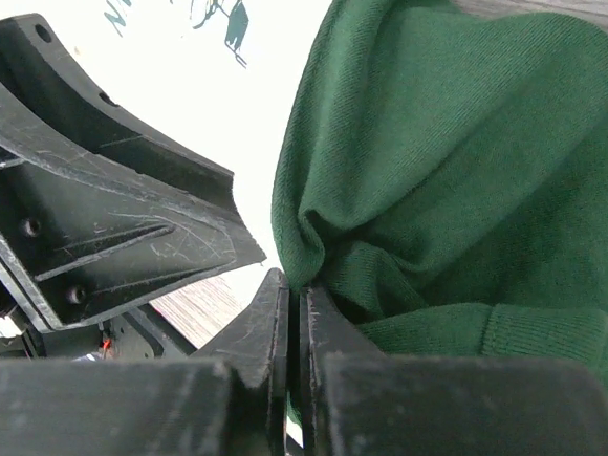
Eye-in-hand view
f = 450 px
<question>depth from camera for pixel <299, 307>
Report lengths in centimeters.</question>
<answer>11.2</answer>
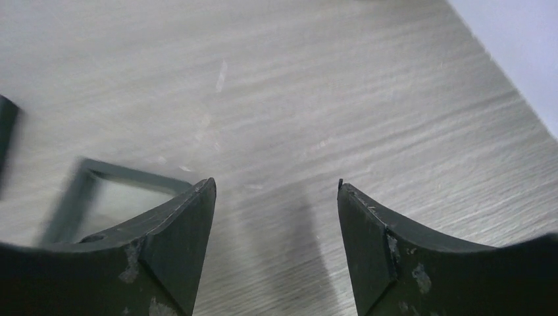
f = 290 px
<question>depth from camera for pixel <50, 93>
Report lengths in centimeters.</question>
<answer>21.8</answer>
